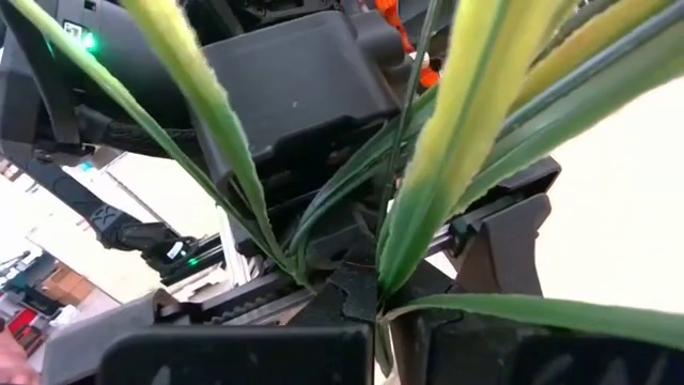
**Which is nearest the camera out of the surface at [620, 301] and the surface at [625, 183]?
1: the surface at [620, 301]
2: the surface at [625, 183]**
1

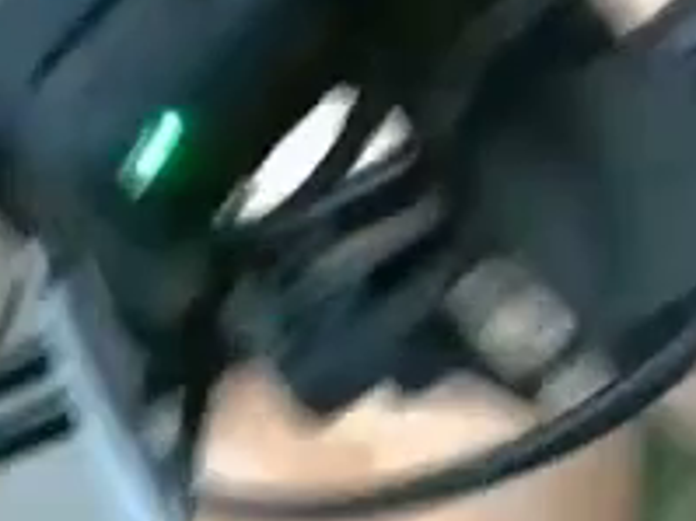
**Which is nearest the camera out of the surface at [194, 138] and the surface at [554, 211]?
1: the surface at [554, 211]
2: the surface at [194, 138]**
2

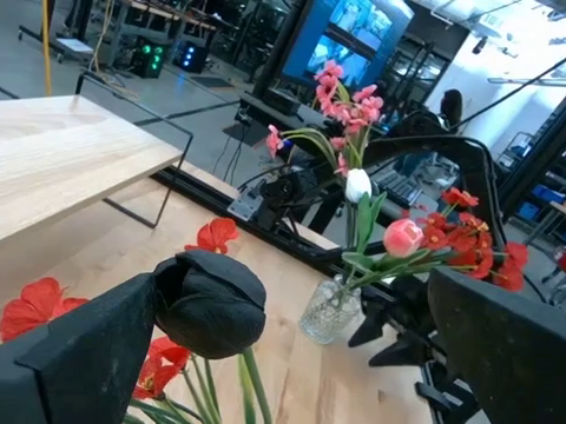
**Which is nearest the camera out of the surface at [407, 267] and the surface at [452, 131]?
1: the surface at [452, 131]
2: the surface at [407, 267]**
2

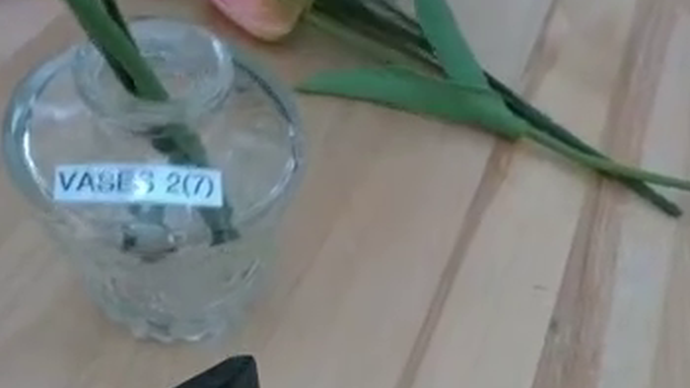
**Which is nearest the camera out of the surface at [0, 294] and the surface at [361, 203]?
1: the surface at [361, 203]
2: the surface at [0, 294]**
2

